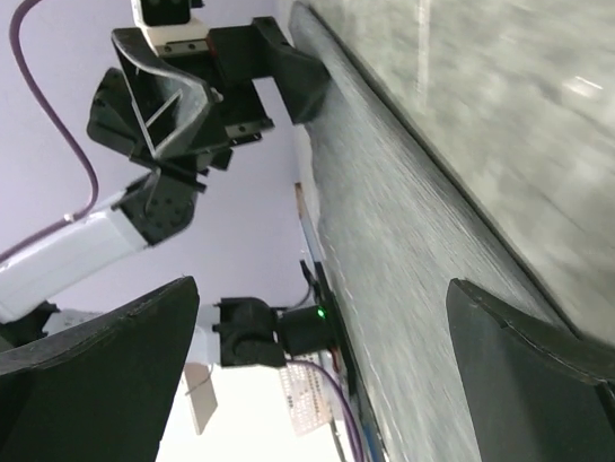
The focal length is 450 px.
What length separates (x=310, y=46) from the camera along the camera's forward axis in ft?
1.063

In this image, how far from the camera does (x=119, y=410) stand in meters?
0.101

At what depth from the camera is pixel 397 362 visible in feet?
0.904

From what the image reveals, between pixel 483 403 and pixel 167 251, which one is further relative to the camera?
pixel 167 251

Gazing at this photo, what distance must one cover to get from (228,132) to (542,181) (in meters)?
0.300

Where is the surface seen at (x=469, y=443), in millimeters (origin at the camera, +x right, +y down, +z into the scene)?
(66, 86, 175)

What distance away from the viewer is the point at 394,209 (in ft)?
0.709

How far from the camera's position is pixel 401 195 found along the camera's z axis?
0.649 ft

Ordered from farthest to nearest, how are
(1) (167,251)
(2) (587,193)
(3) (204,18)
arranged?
1. (1) (167,251)
2. (3) (204,18)
3. (2) (587,193)

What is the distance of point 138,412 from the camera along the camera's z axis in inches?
4.32

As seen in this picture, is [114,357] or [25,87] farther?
[25,87]

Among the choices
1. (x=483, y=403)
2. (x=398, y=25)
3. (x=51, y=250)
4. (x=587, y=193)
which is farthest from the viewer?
(x=51, y=250)

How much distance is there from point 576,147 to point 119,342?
4.17 inches

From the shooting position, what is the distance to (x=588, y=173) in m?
0.084

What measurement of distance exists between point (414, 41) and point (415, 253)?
88 millimetres

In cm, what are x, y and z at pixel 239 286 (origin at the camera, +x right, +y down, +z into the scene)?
(-13.5, 11.2, 90.6)

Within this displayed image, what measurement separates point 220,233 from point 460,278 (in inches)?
28.10

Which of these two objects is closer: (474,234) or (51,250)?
(474,234)

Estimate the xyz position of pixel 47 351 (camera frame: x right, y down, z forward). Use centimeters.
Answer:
(-4.9, 2.3, 8.7)

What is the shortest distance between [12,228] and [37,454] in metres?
0.822

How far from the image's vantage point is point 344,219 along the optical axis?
0.370 meters

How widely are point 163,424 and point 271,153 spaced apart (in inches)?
25.85

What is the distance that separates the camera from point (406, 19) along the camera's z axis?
160 mm
